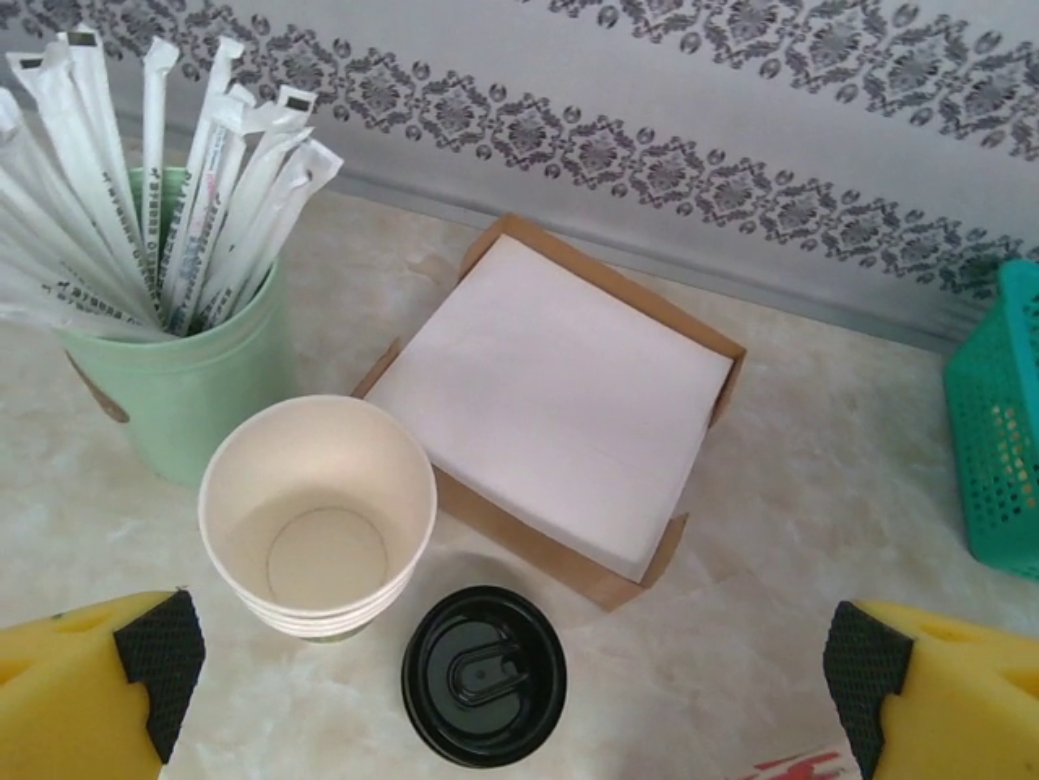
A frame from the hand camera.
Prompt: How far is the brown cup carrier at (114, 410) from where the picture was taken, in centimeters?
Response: 31.3 centimeters

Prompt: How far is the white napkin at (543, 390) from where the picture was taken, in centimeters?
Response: 43.2 centimeters

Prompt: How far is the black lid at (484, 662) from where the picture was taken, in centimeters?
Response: 35.7 centimeters

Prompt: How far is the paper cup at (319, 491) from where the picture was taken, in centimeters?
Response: 32.6 centimeters

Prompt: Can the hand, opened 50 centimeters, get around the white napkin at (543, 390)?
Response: yes

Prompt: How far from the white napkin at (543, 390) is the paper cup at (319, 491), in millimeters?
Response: 168 millimeters

